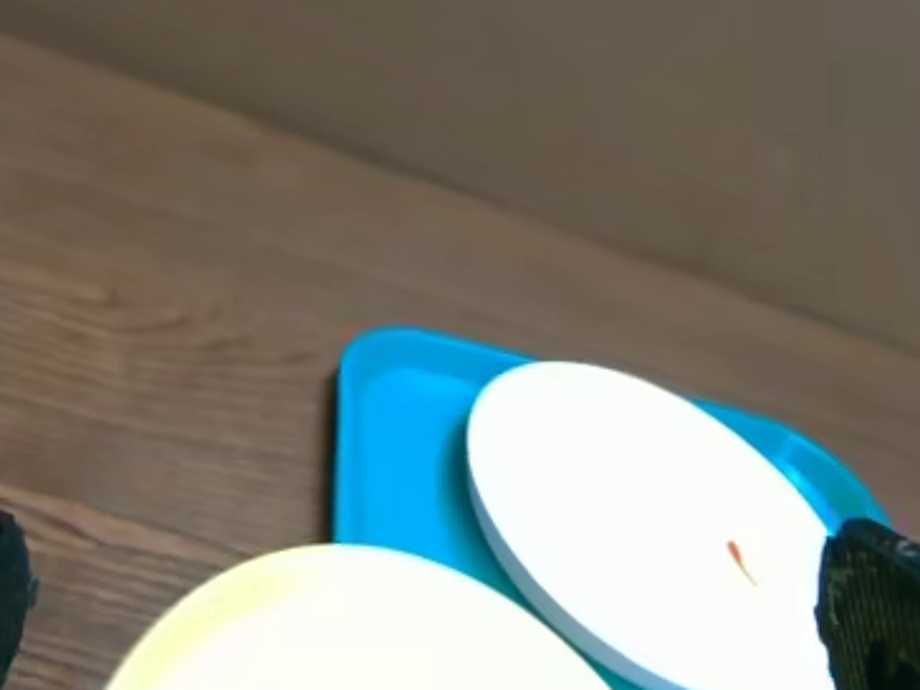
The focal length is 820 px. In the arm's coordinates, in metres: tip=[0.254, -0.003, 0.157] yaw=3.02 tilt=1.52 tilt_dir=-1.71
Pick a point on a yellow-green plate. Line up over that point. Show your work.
Yellow-green plate: at (334, 643)
Going straight down, the gripper lands: below the picture
Offset right in the picture ≈ 0.030 m
Offset up in the picture ≈ 0.093 m
Picture right, in the arm's axes = (cos(yaw), sin(yaw)) = (cos(3.02), sin(3.02)) = (-0.993, 0.121)
Picture up, in the arm's axes = (-sin(yaw), cos(yaw)) = (-0.121, -0.993)
Move = offset right × picture right + offset up × picture up = 0.030 × (-0.993, 0.121) + 0.093 × (-0.121, -0.993) = (-0.041, -0.089) m
Target = tip + move = (0.254, -0.003) + (-0.041, -0.089) = (0.213, -0.092) m
Length of the move = √((-0.041)² + (-0.089)²) = 0.098 m
Lined up to begin with (within 0.02 m)? 0.098 ≥ 0.02, so no
